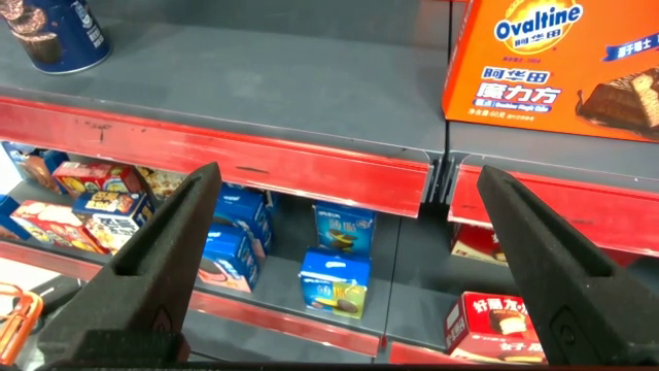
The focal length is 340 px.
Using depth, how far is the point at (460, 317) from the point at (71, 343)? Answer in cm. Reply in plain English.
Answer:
Best guess: 49.2 cm.
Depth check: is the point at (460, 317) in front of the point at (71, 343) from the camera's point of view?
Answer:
no
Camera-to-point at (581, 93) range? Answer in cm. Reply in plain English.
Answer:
The depth is 21.0 cm.
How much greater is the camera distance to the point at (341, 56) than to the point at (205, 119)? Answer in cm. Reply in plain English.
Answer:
Roughly 5.2 cm farther from the camera.
